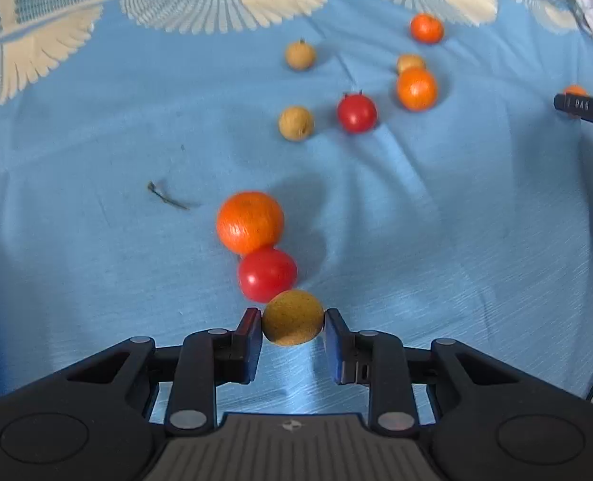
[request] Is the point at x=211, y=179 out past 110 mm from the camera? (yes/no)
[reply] yes
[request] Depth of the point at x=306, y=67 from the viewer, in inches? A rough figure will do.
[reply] 11 in
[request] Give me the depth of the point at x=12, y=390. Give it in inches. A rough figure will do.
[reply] 6 in
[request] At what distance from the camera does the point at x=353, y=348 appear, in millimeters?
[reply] 104 mm
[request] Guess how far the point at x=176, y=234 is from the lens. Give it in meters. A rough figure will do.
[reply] 0.20 m
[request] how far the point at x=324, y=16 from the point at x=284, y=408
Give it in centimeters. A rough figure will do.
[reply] 36 cm
